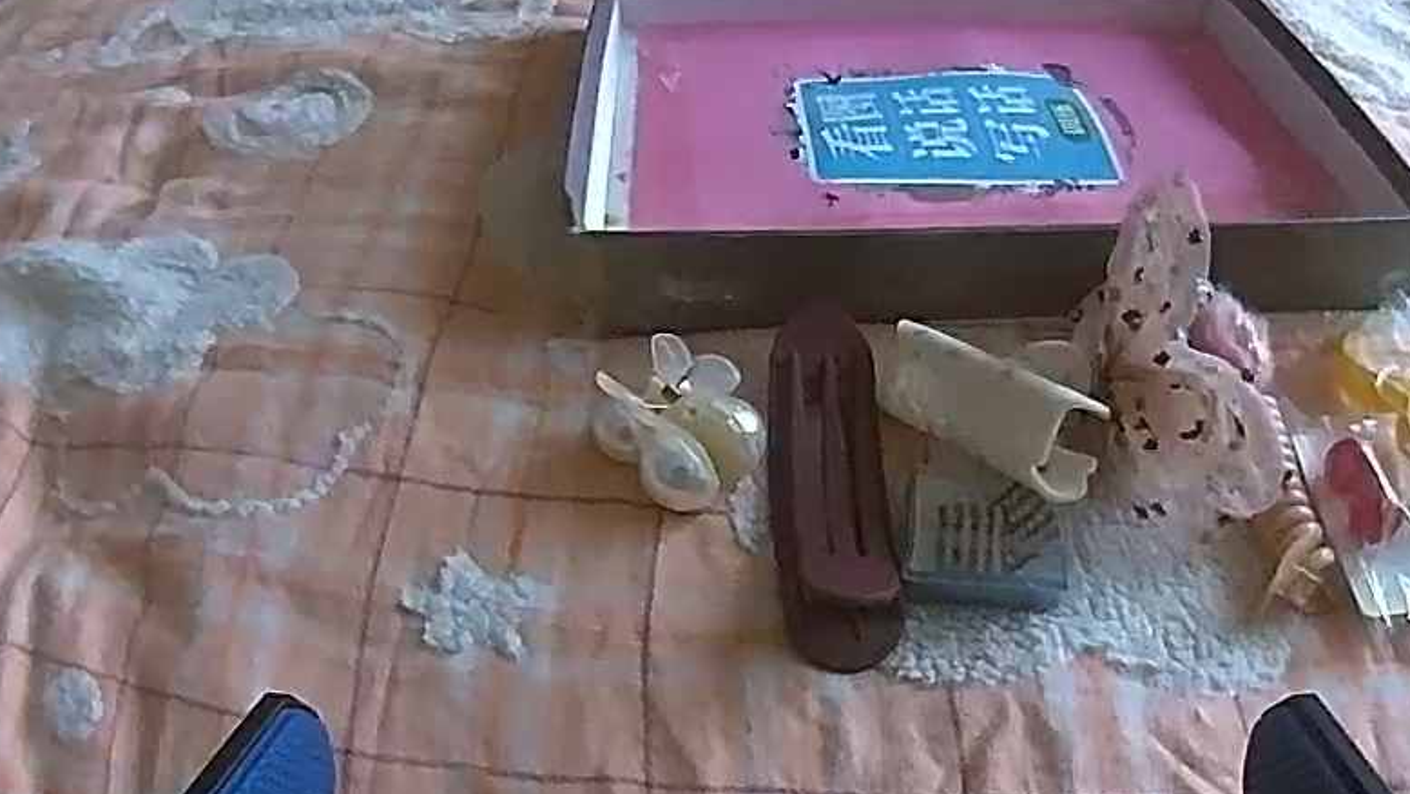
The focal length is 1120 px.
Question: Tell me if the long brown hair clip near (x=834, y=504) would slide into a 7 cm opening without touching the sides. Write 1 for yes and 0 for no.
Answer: 1

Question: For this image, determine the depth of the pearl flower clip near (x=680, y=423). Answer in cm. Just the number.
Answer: 30.2

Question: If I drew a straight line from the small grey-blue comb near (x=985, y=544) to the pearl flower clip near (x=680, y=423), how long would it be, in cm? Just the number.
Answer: 8.8

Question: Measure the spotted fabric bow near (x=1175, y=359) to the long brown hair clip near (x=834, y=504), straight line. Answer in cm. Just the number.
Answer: 9.8

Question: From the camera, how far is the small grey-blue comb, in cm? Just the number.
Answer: 28.9

